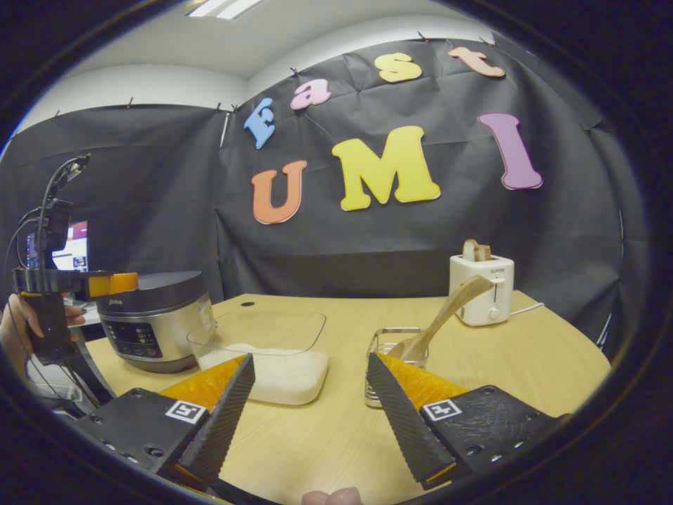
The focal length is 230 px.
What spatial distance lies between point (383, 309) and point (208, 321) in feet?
1.64

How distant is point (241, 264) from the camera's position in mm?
1123

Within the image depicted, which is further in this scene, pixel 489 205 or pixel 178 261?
pixel 178 261

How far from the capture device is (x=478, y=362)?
313mm

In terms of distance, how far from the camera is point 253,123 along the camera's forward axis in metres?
1.09

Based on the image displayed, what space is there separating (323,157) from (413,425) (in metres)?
0.96

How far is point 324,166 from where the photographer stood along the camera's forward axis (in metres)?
0.87

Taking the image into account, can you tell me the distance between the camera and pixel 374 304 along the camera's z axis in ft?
2.46

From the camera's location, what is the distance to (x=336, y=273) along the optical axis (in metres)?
0.87

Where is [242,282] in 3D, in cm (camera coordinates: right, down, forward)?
(-49.2, 17.1, 113.8)

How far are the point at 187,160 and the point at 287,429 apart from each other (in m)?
1.43

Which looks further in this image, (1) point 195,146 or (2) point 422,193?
(1) point 195,146

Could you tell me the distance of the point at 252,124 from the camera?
3.593 ft

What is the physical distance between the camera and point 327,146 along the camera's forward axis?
2.810 feet

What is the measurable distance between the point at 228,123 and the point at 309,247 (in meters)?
1.14

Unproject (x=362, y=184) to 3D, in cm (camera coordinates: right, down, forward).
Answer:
(9.5, -27.3, 79.1)

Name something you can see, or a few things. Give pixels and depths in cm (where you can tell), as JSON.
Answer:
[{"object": "wire chopstick holder", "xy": [384, 348]}, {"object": "white toaster", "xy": [468, 268], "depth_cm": 47.1}, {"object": "cooker", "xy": [155, 322], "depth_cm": 28.2}, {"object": "wooden spoon", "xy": [442, 315], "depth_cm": 22.2}, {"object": "wooden table", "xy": [491, 365], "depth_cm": 29.2}]

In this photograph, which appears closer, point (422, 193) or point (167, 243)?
point (422, 193)
